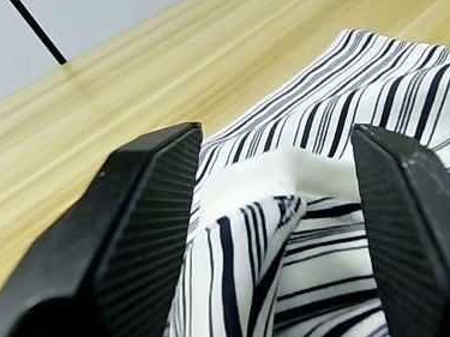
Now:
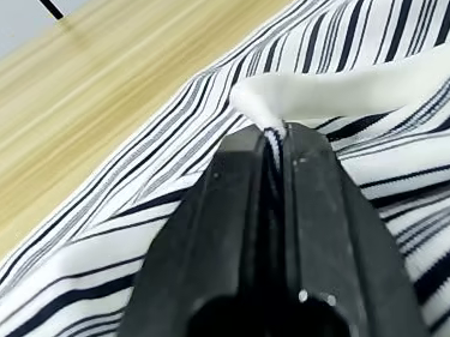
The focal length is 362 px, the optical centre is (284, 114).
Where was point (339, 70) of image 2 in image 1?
[333, 155]
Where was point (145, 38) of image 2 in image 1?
[152, 95]
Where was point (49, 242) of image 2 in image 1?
hidden
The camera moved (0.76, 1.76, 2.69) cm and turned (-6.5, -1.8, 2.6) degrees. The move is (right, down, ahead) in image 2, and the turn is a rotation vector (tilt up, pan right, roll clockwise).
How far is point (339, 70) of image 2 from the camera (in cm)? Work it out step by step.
Same point in image 1: (333, 155)
Lens distortion: small
Corrected for the turn = (333, 155) rotated by (6.5, 1.8, -2.6) degrees = (345, 111)
Disparity in y = 111 - 70 = 41 px
Pixels from centre = 111 - 114 = -3 px
Depth = (focal length × move down - pixels from centre × move ahead) / disparity = (362 × 1.76 - (-3) × 2.69) / 41 = (637.12 - (-8.07)) / 41 = 645.19 / 41 = 15.7 cm
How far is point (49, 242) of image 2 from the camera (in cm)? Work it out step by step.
Same point in image 1: hidden, so can't triangulate
Depth ≈ 17.4 cm
